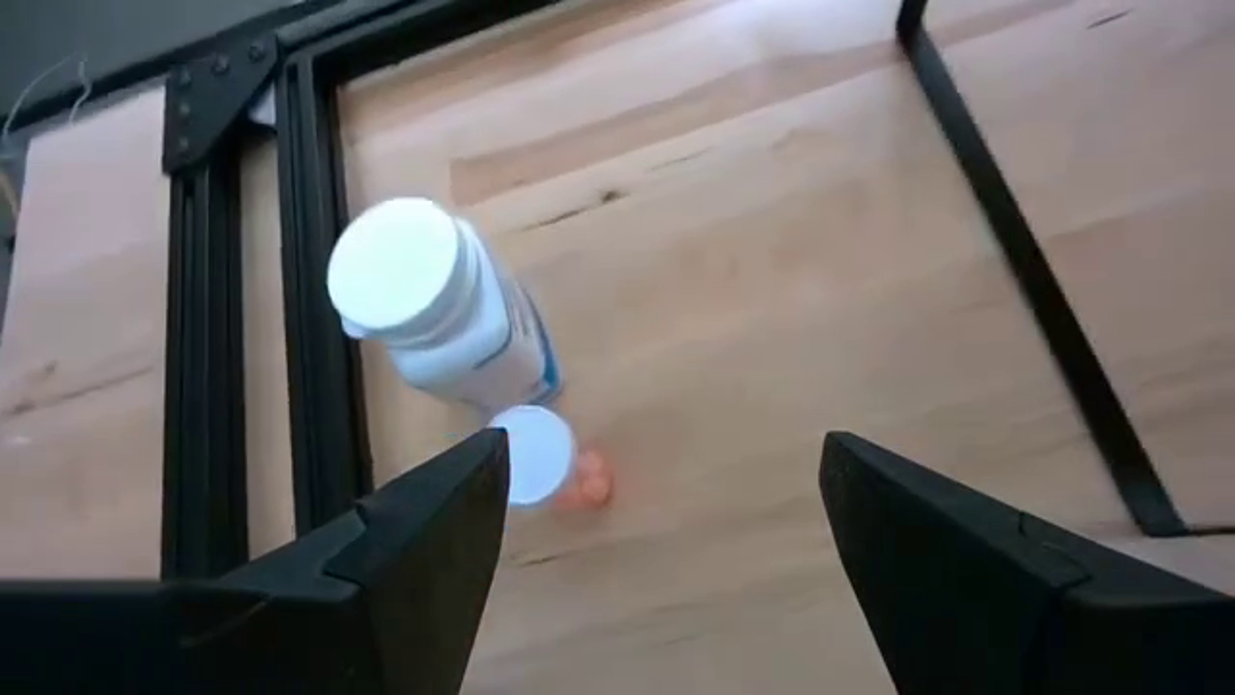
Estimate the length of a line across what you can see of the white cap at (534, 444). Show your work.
Real size ~ 2.5 cm
Edge pixels: (525, 405), (548, 497)
Size in pixels = sqrt((548 - 525)**2 + (497 - 405)**2) = 95 px
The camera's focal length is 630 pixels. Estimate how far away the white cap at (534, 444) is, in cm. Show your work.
Depth = focal length * real size / size in pixels = 630 * 2.5 / 95 = 16.6 cm
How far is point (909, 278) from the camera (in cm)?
22.4
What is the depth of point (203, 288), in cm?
26.2
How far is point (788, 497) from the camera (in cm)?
21.0
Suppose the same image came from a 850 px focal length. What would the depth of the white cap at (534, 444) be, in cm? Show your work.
Depth = focal length * real size / size in pixels = 850 * 2.5 / 95 = 22.4 cm
